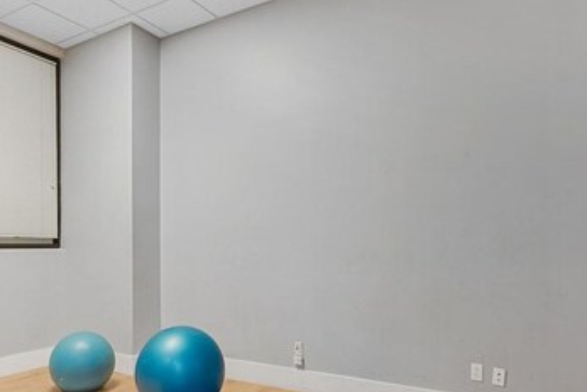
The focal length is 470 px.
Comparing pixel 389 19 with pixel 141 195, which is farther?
pixel 141 195

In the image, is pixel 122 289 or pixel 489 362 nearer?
pixel 489 362

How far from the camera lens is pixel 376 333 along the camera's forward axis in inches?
127

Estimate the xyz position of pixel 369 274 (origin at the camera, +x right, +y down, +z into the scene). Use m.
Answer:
(0.51, 0.55, 3.28)

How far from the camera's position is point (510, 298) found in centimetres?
285

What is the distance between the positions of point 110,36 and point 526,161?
347 cm

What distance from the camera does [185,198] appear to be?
4118 mm

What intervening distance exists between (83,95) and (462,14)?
3198 millimetres

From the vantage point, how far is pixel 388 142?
10.8 ft

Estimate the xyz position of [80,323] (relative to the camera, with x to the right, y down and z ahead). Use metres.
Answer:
(-1.96, 1.17, 4.12)

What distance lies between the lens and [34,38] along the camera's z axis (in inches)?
167

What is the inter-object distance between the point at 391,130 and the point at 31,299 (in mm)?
3326

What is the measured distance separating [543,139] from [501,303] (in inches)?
38.1

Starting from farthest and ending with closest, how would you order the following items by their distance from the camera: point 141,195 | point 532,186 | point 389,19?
point 141,195 > point 389,19 > point 532,186

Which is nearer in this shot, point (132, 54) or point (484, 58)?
point (484, 58)

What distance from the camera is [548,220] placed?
279 cm

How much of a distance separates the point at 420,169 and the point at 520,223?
67 centimetres

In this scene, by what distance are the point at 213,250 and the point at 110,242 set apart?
0.93 m

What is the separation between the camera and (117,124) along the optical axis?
4.10 metres

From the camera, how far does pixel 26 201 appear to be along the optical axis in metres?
4.08

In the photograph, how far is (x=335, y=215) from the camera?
3.44 metres

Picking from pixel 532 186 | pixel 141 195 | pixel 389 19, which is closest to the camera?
pixel 532 186

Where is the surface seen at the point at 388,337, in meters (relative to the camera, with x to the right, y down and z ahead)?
(0.63, 0.96, 3.17)
